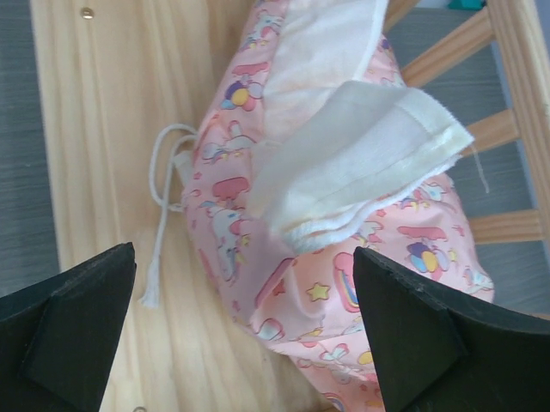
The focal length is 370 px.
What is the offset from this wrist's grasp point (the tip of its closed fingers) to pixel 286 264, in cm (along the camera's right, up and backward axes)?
(1.8, -0.7, -1.7)

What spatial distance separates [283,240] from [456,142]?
8.0 cm

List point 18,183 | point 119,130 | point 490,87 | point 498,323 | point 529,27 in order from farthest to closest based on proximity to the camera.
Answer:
point 490,87
point 18,183
point 119,130
point 529,27
point 498,323

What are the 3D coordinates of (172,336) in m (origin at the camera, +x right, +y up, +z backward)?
(-0.099, -0.127, -0.351)

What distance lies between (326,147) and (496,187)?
0.649m

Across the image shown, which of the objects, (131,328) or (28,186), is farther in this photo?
(28,186)

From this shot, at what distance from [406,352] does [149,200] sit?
0.311m

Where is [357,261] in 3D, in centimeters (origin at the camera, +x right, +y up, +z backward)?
(3.1, -2.1, -14.4)

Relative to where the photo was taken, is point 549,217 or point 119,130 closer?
point 549,217

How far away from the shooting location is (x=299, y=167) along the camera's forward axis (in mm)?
171

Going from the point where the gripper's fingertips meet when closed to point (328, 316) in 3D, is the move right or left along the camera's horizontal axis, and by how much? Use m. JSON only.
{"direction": "right", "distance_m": 0.039}

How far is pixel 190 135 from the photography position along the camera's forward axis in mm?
387

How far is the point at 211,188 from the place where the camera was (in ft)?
0.820

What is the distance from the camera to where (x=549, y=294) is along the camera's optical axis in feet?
2.316

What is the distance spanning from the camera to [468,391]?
74 mm

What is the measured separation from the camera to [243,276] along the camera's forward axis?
0.178 meters

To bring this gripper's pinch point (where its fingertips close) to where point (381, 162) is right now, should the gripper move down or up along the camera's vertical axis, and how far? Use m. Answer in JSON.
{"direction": "up", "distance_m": 0.037}

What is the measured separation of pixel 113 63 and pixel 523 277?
739 mm

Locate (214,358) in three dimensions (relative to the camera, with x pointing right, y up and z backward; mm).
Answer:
(-60, -151, -363)

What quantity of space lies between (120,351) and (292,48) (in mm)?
304

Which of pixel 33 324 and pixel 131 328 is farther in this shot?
pixel 131 328

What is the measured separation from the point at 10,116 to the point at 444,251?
0.470 m

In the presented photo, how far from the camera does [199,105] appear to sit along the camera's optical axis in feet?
1.313

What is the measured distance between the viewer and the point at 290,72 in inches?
11.22

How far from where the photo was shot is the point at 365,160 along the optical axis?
15.7 centimetres

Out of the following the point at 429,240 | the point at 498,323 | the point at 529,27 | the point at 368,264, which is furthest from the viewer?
the point at 529,27

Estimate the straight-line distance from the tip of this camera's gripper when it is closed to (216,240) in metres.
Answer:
0.054
